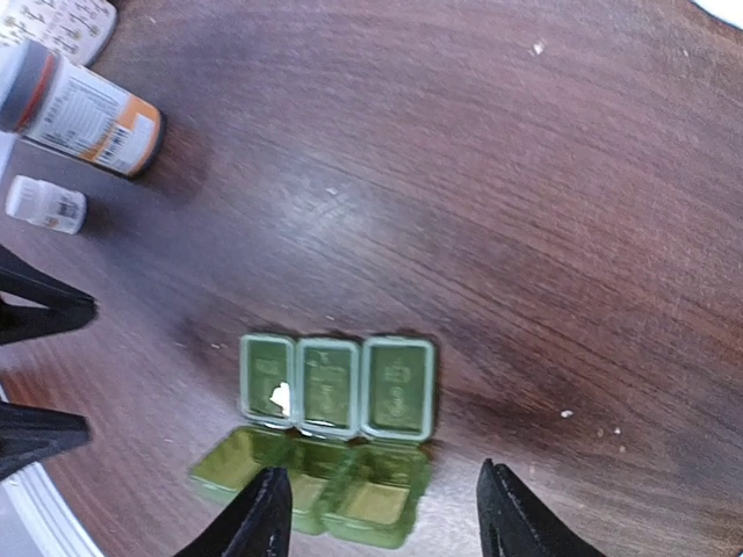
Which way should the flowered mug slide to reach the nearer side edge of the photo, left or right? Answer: Left.
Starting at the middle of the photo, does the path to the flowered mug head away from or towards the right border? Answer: Away from.
